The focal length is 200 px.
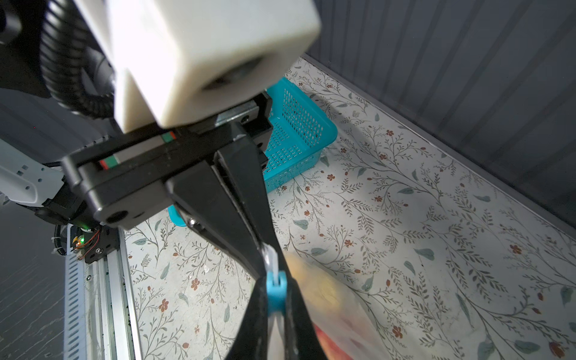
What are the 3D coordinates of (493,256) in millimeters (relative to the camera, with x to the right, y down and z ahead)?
(368, 129, 343)

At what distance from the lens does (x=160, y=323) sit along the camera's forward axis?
0.364 metres

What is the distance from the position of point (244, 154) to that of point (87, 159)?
6.3 centimetres

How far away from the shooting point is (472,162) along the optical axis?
43.9 centimetres

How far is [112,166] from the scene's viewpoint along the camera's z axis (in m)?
0.082

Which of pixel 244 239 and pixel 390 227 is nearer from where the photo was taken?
pixel 244 239

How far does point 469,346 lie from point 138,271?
22.86 inches

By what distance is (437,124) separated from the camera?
1.595 feet

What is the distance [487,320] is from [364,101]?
49.0cm

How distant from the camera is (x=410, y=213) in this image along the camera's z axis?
1.312 feet

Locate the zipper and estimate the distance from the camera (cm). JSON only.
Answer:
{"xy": [270, 257], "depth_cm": 9.4}

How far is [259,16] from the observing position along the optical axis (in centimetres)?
4.5

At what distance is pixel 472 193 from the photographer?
1.320 ft

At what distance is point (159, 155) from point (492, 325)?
1.568ft

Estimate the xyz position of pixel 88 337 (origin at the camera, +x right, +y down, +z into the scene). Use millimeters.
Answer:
(-345, 277, 369)

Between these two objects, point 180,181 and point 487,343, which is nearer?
point 180,181

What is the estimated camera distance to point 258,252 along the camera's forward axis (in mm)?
99

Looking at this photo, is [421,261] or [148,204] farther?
[421,261]
